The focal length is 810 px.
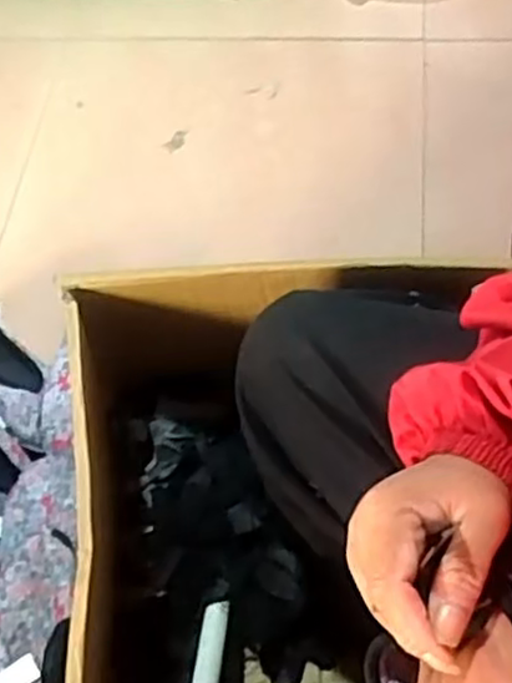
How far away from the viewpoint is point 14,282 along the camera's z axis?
46.88 inches

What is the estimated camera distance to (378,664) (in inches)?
16.52

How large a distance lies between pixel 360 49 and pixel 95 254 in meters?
0.536

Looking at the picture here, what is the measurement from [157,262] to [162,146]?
17.9 cm

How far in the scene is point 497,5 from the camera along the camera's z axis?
129.1cm

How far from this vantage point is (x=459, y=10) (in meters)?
1.287

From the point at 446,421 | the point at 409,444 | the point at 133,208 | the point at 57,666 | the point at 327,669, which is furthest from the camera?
the point at 133,208

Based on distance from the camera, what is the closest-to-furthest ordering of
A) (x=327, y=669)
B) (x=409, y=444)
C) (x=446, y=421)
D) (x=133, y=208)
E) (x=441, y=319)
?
(x=446, y=421) < (x=409, y=444) < (x=441, y=319) < (x=327, y=669) < (x=133, y=208)

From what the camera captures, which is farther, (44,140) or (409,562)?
(44,140)

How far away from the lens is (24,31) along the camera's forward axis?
52.94 inches

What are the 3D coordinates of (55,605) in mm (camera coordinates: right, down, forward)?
(-172, 229, 757)

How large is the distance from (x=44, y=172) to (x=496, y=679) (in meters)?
1.048

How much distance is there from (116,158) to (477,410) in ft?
3.074

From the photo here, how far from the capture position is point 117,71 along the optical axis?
51.63 inches

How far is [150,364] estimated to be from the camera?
876 mm

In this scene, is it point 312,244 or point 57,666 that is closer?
point 57,666

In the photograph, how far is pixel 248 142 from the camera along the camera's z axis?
1.244 m

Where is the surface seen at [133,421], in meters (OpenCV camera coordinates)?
(-0.129, 0.085, 0.907)

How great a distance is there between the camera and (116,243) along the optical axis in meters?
1.223

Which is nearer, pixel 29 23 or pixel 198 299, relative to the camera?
pixel 198 299

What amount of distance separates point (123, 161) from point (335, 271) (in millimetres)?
608

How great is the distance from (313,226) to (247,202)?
0.108 m

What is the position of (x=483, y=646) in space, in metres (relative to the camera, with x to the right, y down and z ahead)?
(0.106, 0.141, 0.374)
